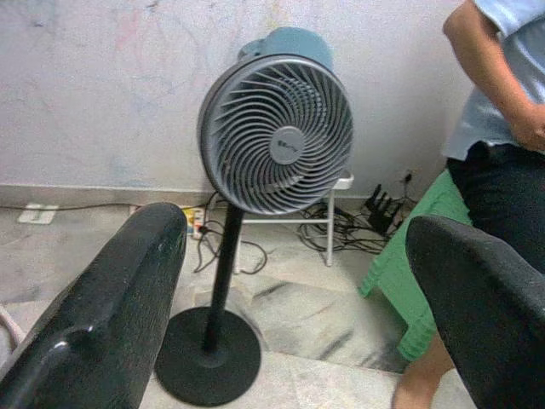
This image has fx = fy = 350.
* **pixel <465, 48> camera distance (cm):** 80
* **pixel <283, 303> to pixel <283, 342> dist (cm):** 14
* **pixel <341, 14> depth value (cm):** 125
